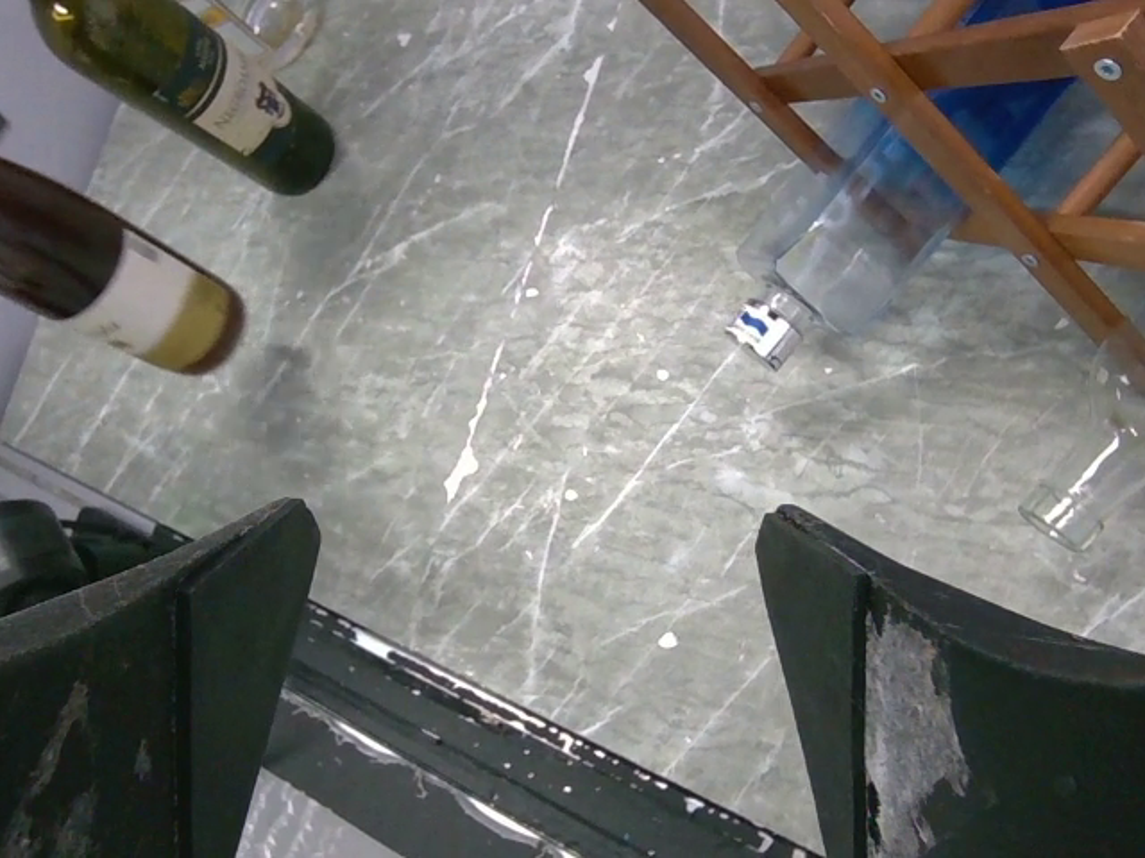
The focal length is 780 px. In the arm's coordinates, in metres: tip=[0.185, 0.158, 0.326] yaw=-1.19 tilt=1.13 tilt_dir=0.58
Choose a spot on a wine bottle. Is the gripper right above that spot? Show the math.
Wine bottle: pixel (31, 240)
Where the gripper would land: (775, 574)
Offset right in the picture ≈ -0.349 m
Offset up in the picture ≈ 0.172 m
Picture right, in the arm's axes = (cos(yaw), sin(yaw)) = (cos(-1.19), sin(-1.19)) = (0.372, -0.928)
Picture up, in the arm's axes = (-sin(yaw), cos(yaw)) = (0.928, 0.372)
Move = offset right · picture right + offset up · picture up = -0.349 · (0.372, -0.928) + 0.172 · (0.928, 0.372) = (0.030, 0.388) m
Goal = tip + move = (0.185, 0.158) + (0.030, 0.388) = (0.215, 0.546) m
Length of the move = √(0.030² + 0.388²) = 0.389 m
Lined up (within 0.02 m)? 0.389 ≥ 0.02, so no
